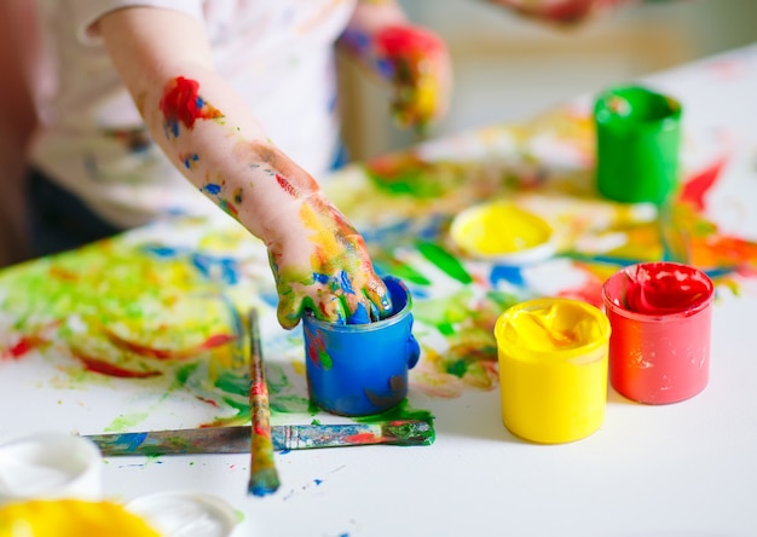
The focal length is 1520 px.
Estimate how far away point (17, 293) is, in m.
0.883
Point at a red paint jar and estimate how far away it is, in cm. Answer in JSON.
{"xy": [659, 331], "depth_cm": 73.9}
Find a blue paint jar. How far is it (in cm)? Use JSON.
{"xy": [362, 359], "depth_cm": 74.6}
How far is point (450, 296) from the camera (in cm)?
85.4
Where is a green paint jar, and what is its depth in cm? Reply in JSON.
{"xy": [637, 144], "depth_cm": 92.9}
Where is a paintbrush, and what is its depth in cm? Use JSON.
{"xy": [278, 439], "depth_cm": 73.4}
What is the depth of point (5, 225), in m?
1.163
